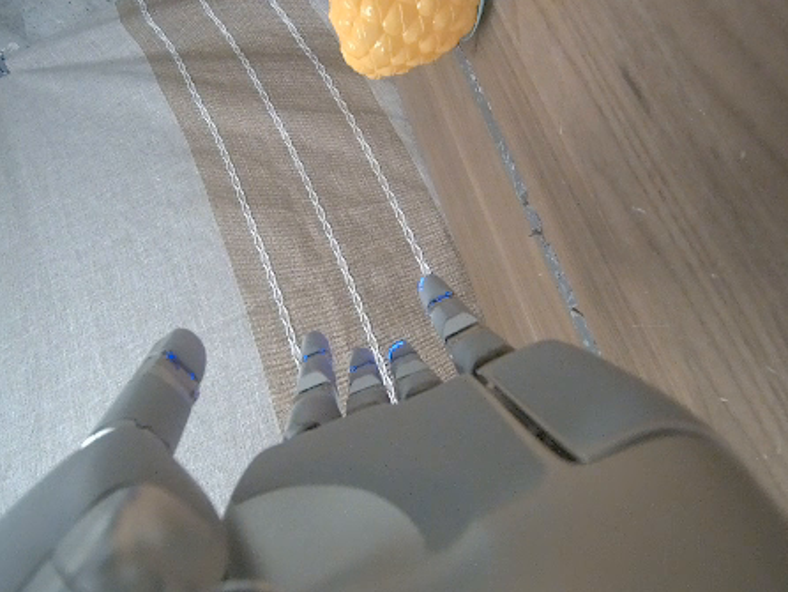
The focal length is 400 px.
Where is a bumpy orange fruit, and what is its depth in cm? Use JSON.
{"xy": [401, 22], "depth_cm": 23.5}
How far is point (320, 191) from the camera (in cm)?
60.7
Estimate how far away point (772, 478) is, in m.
0.152
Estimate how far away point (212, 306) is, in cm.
58.7
